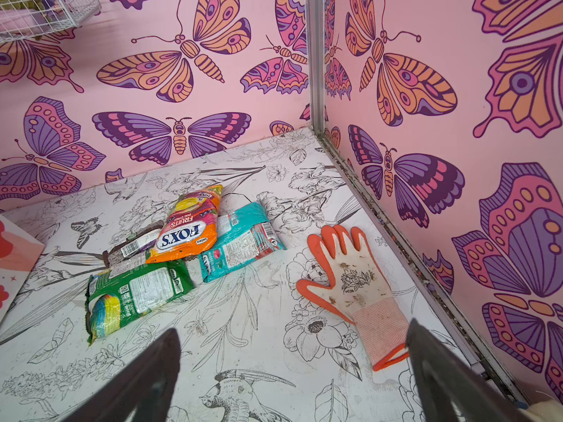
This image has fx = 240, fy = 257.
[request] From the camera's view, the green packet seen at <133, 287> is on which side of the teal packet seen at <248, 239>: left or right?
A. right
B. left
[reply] B
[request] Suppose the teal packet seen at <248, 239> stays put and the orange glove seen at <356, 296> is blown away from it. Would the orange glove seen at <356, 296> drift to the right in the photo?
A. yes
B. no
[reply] A
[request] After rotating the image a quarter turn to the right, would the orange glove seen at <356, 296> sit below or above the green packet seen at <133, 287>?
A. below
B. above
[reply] A
